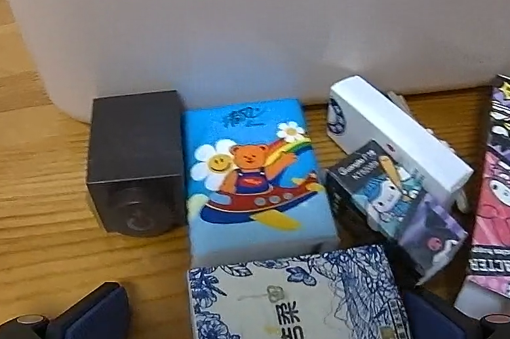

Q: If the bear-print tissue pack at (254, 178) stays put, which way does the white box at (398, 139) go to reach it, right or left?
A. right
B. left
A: B
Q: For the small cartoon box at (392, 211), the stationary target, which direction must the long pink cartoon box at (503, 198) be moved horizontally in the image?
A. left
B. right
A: A
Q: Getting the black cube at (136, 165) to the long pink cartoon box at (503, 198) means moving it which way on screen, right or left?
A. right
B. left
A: A
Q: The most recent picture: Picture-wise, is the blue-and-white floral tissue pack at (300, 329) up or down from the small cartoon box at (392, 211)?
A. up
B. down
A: B
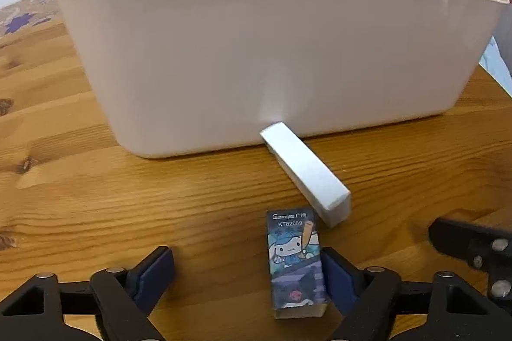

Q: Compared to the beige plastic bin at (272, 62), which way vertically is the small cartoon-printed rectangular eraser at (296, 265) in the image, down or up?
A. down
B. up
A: A
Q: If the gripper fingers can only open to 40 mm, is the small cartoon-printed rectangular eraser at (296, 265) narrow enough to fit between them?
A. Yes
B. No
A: A
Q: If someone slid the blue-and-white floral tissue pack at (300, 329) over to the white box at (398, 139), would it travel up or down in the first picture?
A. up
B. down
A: A
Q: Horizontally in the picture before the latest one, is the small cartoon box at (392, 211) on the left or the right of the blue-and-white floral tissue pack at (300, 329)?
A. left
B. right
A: B
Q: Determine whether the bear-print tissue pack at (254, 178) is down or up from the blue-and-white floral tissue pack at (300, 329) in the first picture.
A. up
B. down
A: A
